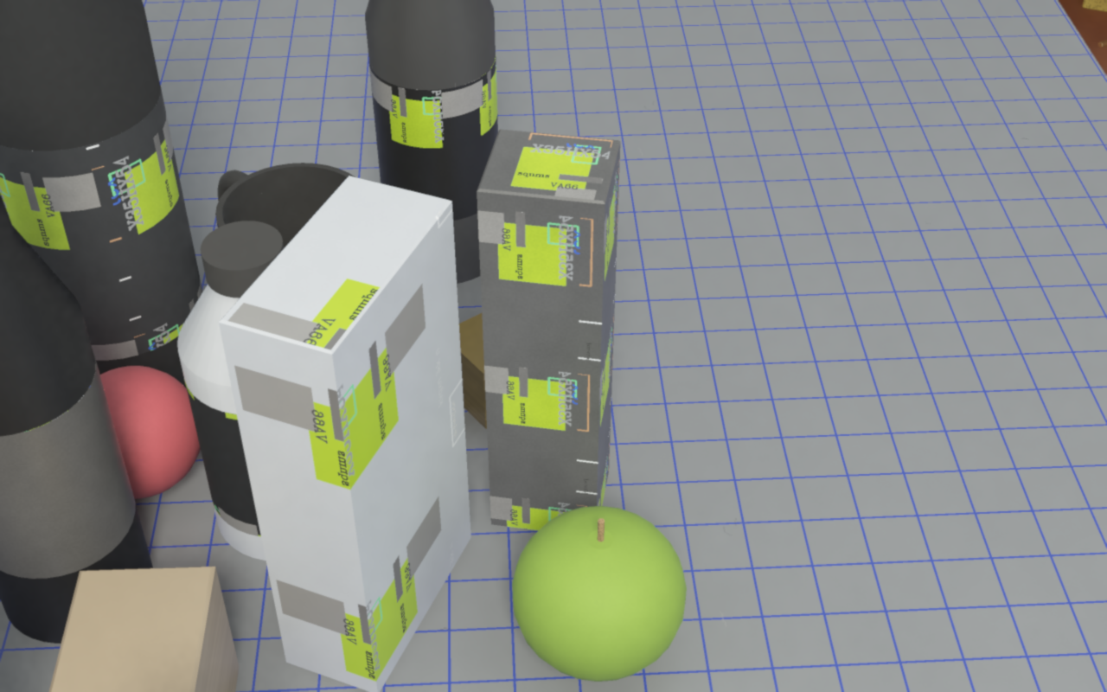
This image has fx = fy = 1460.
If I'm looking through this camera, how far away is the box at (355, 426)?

47.5cm

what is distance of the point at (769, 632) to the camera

58.3cm

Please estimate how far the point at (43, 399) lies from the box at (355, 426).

11.4cm

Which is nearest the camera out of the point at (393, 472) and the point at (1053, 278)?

The point at (393, 472)

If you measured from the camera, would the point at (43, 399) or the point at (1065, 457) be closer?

The point at (43, 399)

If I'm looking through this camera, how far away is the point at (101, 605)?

51.5cm

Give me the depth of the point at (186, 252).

64.7cm

